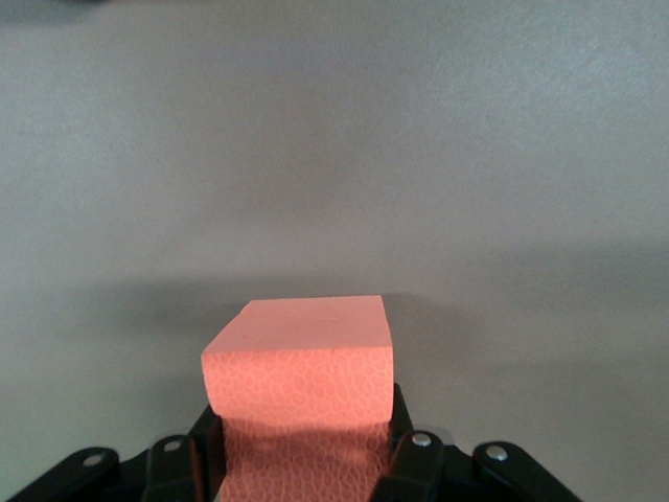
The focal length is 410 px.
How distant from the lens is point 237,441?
12.5cm

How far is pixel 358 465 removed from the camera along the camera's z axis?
0.410ft

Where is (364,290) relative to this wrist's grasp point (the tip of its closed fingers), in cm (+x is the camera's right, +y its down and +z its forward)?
(2.5, -4.0, 4.8)

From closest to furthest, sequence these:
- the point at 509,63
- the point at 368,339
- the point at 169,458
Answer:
1. the point at 169,458
2. the point at 368,339
3. the point at 509,63

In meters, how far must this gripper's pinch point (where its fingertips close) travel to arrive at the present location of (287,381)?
0.047

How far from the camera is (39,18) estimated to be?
0.208 m

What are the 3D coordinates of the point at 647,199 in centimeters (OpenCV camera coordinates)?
(14.7, -2.5, 19.0)

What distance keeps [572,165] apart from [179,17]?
0.206 m

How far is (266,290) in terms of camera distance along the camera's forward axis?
0.717 feet

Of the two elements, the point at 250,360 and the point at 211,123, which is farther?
the point at 211,123

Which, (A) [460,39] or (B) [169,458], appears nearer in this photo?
(B) [169,458]

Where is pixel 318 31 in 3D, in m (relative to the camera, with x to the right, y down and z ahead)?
(-0.009, -0.107, 0.194)

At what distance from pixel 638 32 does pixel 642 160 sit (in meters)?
0.056

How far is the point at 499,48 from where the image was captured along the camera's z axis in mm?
187

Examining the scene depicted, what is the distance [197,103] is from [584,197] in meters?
0.198

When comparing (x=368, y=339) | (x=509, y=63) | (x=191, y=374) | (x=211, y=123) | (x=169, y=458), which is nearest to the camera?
(x=169, y=458)

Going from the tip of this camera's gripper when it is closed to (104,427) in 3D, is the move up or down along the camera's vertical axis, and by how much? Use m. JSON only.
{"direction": "down", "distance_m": 0.047}

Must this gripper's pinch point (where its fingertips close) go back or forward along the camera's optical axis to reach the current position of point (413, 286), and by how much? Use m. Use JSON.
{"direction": "forward", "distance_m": 0.045}

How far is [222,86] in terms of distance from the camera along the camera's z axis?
20.4cm

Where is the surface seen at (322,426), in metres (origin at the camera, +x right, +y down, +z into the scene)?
(-0.004, 0.053, 0.123)

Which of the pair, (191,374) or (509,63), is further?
(191,374)

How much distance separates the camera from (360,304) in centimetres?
17.3

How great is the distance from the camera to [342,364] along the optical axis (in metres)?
0.121

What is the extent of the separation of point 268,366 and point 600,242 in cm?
17.1

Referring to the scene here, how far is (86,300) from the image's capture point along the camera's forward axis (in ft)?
0.763

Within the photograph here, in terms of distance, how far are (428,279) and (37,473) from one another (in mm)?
275

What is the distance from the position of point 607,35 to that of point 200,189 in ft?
0.680
